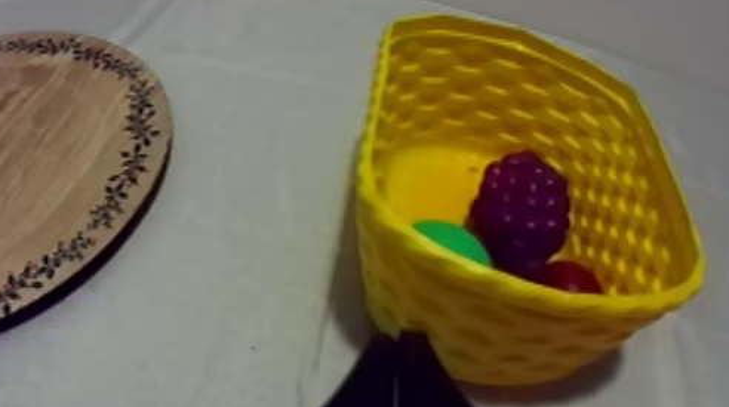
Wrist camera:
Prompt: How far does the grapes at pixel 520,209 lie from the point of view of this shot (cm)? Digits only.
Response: 34.1

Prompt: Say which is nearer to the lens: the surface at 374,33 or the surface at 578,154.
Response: surface at 578,154

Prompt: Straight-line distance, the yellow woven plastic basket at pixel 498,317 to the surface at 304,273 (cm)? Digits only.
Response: 13.5

